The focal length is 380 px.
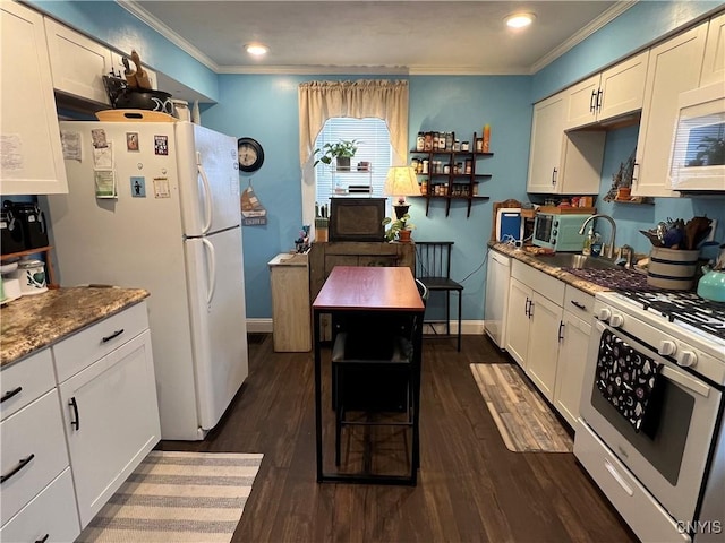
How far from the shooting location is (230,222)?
246 cm

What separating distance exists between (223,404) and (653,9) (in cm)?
329

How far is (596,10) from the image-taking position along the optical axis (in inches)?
90.6

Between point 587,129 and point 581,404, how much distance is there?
209cm

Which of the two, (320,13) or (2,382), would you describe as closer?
(2,382)

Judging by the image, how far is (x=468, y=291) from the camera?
391cm

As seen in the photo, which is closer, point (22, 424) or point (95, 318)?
point (22, 424)

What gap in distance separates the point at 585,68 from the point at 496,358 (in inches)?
92.1

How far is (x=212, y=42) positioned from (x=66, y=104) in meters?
1.24

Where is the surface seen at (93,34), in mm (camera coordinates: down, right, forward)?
(-1197, -1357, 1914)

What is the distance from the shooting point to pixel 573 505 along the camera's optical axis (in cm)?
180

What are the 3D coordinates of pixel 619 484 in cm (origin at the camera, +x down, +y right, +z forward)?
(94, 113, 167)

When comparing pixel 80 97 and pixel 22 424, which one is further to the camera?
pixel 80 97

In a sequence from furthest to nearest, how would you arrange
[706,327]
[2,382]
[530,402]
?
1. [530,402]
2. [706,327]
3. [2,382]

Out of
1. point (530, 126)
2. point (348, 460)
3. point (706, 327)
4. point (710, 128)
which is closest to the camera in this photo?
point (706, 327)

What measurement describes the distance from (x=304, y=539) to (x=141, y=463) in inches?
40.7

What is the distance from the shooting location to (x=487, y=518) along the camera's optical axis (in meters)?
1.73

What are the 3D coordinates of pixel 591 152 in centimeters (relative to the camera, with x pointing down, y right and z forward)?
(-94, 181, 300)

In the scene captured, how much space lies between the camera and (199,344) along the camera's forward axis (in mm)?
2121

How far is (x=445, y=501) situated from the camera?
5.97ft

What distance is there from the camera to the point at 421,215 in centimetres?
377

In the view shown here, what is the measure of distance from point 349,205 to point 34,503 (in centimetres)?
269

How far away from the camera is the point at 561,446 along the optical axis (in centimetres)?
221
